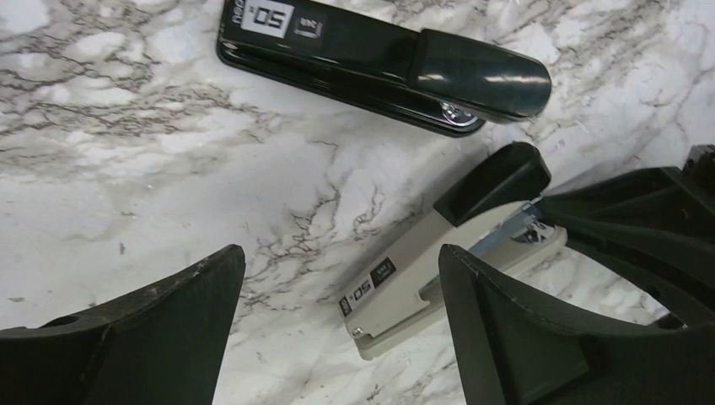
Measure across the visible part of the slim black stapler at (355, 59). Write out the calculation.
Physical span ≈ 14.1 cm
Opposite edges: (221, 23), (542, 110)
Span in the image = sqrt((542 - 221)^2 + (110 - 23)^2) = 333 px
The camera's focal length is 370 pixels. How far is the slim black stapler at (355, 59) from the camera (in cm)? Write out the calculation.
Distance from the camera = focal length * physical span / span in the image = 370 * 14.1 / 333 = 15.7 cm
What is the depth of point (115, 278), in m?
0.195
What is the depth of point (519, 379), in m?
0.081
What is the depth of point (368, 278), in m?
0.218
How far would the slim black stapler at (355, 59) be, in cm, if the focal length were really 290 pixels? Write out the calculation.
Distance from the camera = focal length * physical span / span in the image = 290 * 14.1 / 333 = 12.3 cm
